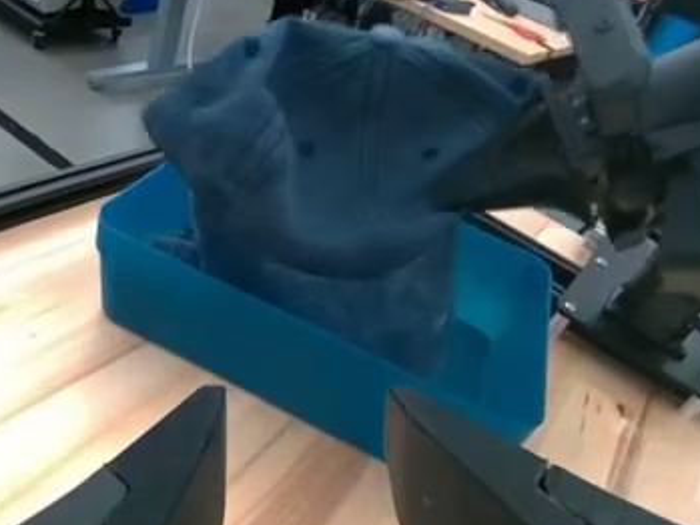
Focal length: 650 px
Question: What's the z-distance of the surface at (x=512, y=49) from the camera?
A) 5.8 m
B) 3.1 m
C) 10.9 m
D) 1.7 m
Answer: D)

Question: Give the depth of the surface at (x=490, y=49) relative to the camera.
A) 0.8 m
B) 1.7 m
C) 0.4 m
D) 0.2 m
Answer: B)

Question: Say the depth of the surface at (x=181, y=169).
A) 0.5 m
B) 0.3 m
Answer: B)

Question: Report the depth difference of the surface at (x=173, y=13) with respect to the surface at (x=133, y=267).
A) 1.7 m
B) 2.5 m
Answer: B)

